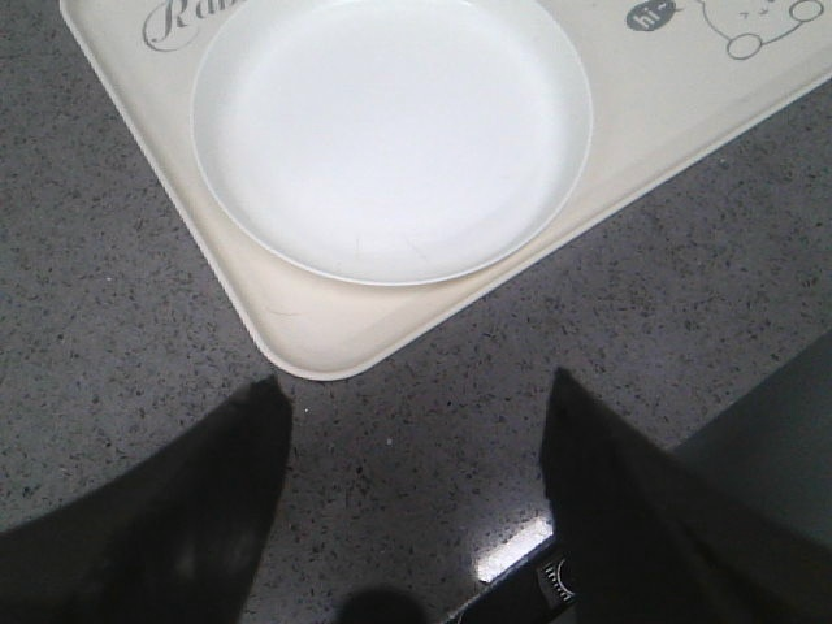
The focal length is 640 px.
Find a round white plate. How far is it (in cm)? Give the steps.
Pixel: (394, 142)
Opposite edges: (194, 142), (588, 142)
Span in the image = 588 - 194 = 394 px
Actual span ≈ 18.1 cm
Depth = focal length × actual span / span in the image = 640 × 18.1 / 394 = 29.4 cm
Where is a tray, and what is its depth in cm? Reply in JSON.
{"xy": [685, 74], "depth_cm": 32.9}
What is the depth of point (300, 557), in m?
0.242
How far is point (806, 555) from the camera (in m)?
0.068
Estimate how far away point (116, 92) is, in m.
0.306
